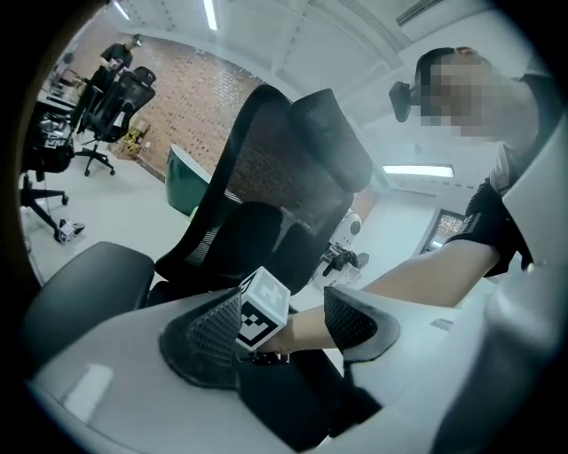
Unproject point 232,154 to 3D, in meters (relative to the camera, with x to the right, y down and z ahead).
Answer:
(-0.112, -0.153, 0.257)

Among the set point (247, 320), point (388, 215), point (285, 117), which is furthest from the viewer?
point (388, 215)

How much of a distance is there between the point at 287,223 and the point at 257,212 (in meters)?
0.10

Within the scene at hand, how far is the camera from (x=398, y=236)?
213.0 cm

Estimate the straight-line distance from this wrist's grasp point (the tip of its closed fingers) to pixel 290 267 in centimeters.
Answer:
35.4

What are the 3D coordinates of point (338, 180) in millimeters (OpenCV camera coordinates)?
(192, -162, 442)

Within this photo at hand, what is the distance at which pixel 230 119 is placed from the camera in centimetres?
177.2

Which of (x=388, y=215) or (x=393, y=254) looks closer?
(x=393, y=254)

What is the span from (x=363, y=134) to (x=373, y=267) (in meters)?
2.46

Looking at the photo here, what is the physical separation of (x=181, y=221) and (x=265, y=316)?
1.80 meters

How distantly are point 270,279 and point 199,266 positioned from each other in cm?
22.1

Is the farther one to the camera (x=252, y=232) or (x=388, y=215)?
(x=388, y=215)

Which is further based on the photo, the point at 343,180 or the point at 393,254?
the point at 393,254

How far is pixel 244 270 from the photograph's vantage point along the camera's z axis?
1.243 ft

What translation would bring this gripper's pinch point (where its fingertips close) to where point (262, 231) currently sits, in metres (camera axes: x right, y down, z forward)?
(-0.066, -0.038, 0.242)

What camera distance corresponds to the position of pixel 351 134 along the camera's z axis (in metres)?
0.38

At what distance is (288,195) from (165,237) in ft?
4.52

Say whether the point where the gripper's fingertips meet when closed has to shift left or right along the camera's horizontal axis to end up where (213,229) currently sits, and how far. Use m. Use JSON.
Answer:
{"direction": "left", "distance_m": 0.166}

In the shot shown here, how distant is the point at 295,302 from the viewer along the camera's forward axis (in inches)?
60.43

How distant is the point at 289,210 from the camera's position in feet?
1.25

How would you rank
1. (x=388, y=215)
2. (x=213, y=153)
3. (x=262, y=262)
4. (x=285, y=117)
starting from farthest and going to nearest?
(x=388, y=215), (x=213, y=153), (x=262, y=262), (x=285, y=117)

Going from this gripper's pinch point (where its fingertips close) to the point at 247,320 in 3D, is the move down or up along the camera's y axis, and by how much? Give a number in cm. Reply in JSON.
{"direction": "down", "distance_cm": 5.9}

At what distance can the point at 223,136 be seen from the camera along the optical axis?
1.84 meters

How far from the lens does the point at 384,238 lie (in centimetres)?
234.6

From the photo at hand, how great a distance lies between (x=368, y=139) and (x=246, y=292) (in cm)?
288.0

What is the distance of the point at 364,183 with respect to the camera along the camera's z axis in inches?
16.66

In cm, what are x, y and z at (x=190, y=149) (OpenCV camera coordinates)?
(-153.4, -126.0, 175.8)
